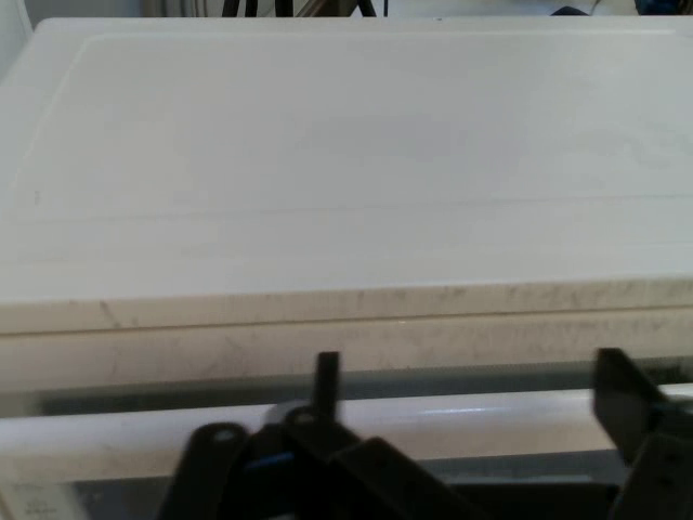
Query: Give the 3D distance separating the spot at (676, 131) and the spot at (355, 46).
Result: About 21.2 cm apart.
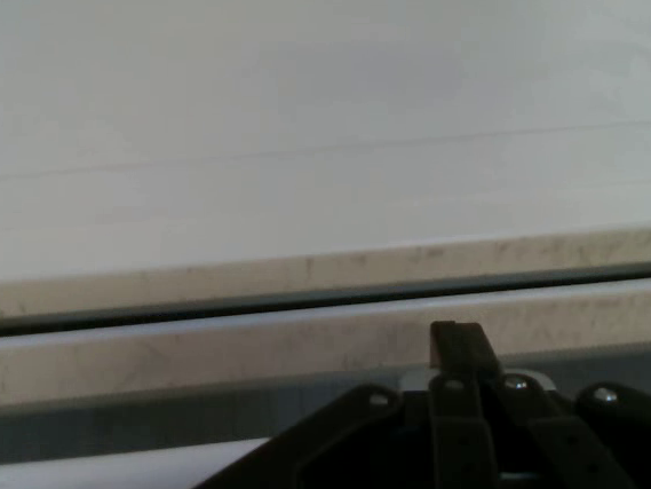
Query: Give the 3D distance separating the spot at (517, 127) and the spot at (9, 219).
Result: About 18.2 cm apart.
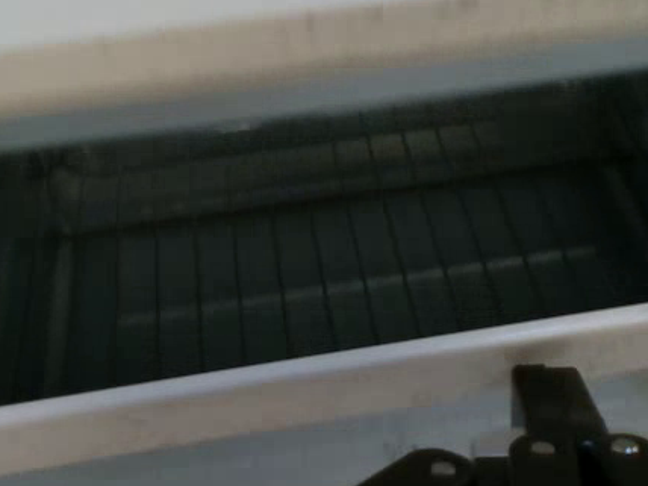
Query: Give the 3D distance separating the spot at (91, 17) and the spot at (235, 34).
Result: About 3.6 cm apart.
